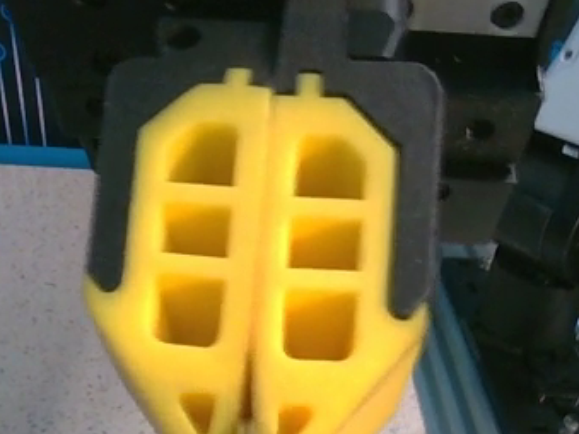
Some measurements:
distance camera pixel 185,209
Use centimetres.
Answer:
~9.8 centimetres
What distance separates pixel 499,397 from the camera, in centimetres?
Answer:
~39.1 centimetres
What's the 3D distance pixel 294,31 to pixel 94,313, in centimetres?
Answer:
~5.2 centimetres
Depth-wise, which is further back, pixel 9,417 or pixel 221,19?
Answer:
Pixel 9,417
